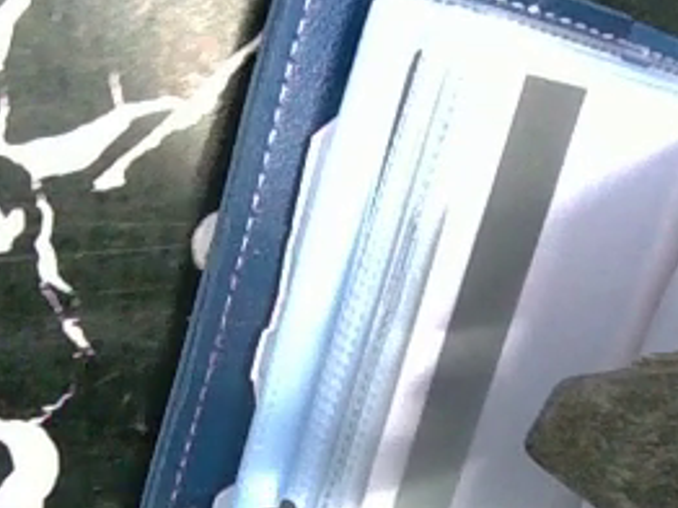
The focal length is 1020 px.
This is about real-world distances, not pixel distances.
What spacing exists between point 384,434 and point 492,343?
0.024 metres

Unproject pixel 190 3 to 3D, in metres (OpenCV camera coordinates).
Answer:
(-0.018, -0.030, 0.133)

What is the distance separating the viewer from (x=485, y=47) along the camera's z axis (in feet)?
0.489

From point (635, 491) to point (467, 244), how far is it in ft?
0.177

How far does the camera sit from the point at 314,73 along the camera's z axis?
0.142 m

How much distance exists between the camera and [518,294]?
16.7cm

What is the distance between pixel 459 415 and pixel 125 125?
0.243 feet

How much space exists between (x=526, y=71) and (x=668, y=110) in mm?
28

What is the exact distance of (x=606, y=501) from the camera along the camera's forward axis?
0.120 m

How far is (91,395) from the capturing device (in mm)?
148

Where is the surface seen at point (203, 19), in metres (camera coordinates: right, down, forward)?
(-0.017, -0.029, 0.135)

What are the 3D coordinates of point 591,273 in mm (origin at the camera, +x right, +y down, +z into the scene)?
(43, 3, 171)

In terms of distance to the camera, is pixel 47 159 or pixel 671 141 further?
pixel 671 141

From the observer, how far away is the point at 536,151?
6.22 inches

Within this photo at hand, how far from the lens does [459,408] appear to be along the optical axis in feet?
0.564

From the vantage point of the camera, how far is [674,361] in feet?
0.377

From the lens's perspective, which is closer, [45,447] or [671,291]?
[45,447]

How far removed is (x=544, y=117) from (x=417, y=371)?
0.147ft

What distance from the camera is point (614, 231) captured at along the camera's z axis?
0.554 ft

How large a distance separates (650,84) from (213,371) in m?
0.082

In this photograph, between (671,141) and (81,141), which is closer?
(81,141)
